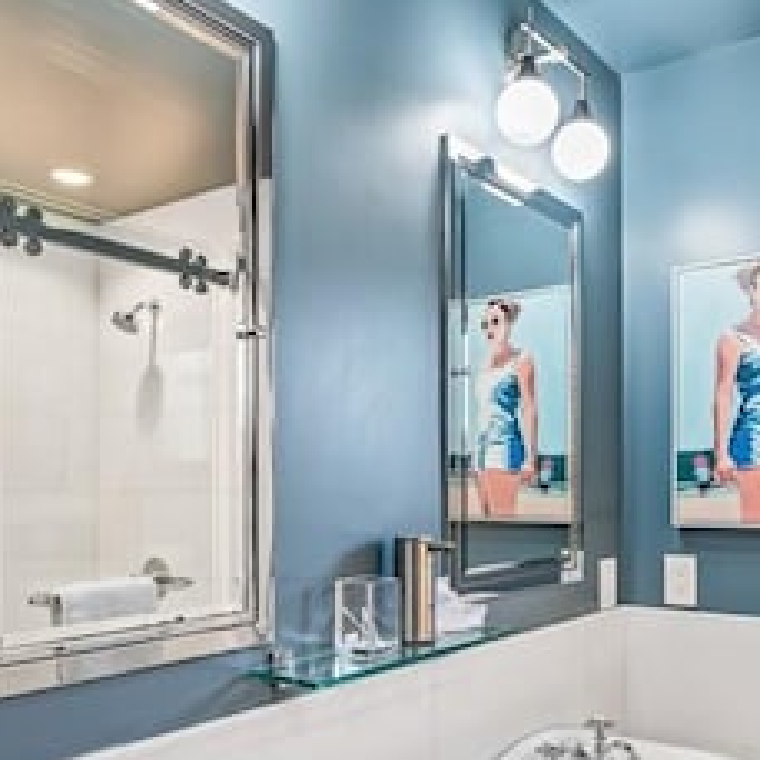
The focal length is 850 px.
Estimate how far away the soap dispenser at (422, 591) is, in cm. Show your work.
Edges: (422, 536), (422, 647)
Real span ≈ 18.0 cm
Apparent span = 647 − 536 = 111 px
Depth = focal length × real span / apparent span = 850 × 18.0 / 111 = 137.8 cm
